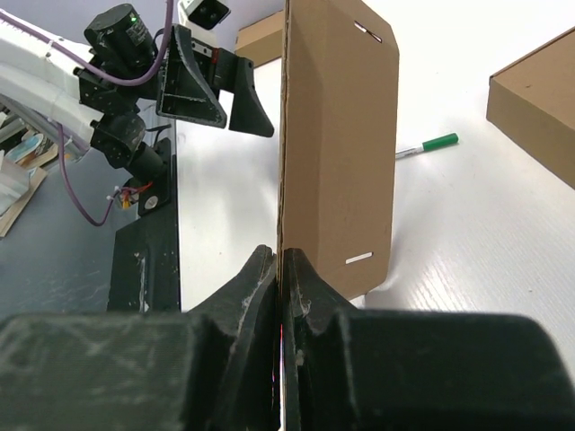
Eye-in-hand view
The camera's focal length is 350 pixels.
> Is point column 519, row 156 less than 20 inches out from the lens? (yes/no)
Yes.
> Say which is more distant from the camera: point column 441, row 165 or point column 18, row 410.
Point column 441, row 165.
> Which object has the greater depth, point column 411, row 294 or point column 429, row 104?
Point column 429, row 104.
> If I'm looking through this camera, how far away is point column 204, row 92? Write numbers in words.
Fifteen inches.
> Work out how far point column 445, row 48 is from the camera's viewpoint. Write numbers in words.
Twenty-two inches.
